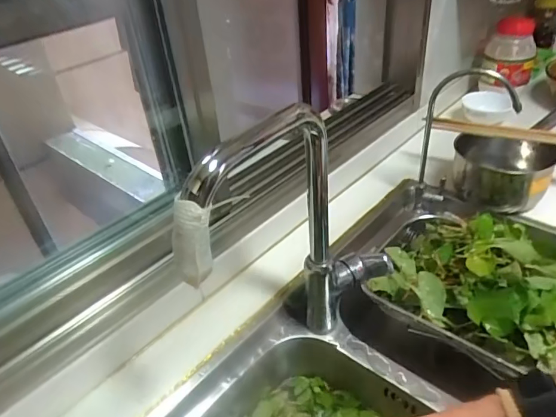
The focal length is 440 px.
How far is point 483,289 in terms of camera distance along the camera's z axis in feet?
1.919

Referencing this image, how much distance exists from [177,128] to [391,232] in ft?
1.470

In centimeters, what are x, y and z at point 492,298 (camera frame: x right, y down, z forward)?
(27.9, 11.7, 57.4)

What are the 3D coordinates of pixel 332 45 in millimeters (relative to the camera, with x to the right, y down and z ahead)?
(260, -775, 2103)

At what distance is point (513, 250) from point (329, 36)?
164.2cm

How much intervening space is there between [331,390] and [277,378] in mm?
81

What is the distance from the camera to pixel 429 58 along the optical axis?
1108 mm

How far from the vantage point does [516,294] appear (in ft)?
1.873

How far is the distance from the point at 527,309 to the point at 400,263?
190 mm

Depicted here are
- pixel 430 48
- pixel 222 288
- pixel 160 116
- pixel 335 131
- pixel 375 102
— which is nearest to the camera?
pixel 160 116

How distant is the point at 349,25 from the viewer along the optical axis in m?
1.945

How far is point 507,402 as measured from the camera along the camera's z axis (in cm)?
38.8

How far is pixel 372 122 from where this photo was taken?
88.8 cm

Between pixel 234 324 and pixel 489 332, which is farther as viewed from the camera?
pixel 234 324

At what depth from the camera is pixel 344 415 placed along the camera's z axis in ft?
2.009

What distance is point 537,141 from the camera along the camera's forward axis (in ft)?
2.505

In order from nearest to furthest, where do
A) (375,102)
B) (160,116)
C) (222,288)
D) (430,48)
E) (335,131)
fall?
(160,116), (222,288), (335,131), (375,102), (430,48)

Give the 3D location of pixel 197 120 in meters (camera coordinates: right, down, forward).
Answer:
(-0.099, -0.108, 0.542)

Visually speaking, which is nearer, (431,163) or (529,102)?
(431,163)

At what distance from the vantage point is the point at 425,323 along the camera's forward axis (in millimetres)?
606

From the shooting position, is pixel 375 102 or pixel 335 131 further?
pixel 375 102

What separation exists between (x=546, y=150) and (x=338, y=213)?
0.386 m

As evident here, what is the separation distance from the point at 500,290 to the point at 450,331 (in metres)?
0.087
